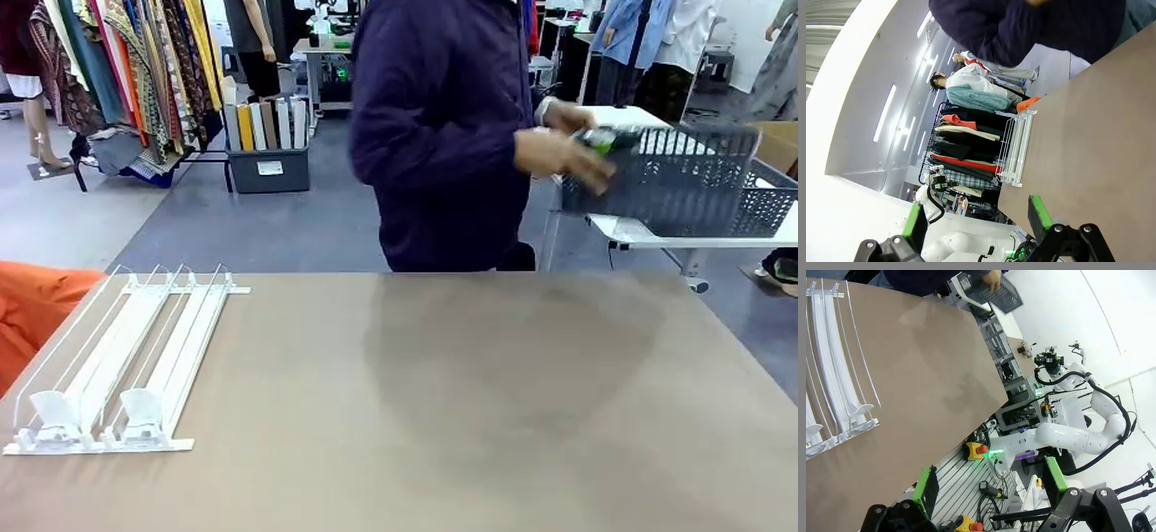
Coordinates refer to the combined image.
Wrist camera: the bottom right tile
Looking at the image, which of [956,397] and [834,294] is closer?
[834,294]

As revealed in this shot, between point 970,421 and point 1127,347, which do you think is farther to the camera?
point 1127,347

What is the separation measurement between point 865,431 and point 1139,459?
3.90 m

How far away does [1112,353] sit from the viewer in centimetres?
339.0

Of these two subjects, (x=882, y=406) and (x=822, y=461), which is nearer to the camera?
(x=822, y=461)

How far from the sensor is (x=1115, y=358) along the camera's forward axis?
3.40 metres

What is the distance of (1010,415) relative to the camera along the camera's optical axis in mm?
3275

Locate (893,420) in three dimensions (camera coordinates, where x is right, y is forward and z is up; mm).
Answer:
(-225, 450, -23)

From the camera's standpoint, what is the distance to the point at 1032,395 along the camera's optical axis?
2.72m

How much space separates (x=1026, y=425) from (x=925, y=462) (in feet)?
9.00

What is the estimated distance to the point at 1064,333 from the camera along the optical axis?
3740 mm

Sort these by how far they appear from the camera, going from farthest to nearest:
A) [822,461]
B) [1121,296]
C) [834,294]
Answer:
1. [1121,296]
2. [834,294]
3. [822,461]

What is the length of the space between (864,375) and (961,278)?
1198 mm

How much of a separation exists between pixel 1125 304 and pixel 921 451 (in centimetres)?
453.1

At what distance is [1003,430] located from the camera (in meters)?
3.34

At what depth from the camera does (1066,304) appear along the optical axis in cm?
349.6

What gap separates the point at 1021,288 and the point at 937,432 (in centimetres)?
436.6

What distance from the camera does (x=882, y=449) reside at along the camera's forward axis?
0.40m

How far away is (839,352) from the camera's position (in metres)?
0.35

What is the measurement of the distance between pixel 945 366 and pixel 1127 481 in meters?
3.25

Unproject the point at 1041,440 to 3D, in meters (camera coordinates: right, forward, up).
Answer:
(0.268, 0.905, -0.136)

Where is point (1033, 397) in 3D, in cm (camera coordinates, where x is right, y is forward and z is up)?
(68.0, 272.2, 19.8)

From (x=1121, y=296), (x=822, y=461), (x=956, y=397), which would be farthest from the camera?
(x=1121, y=296)
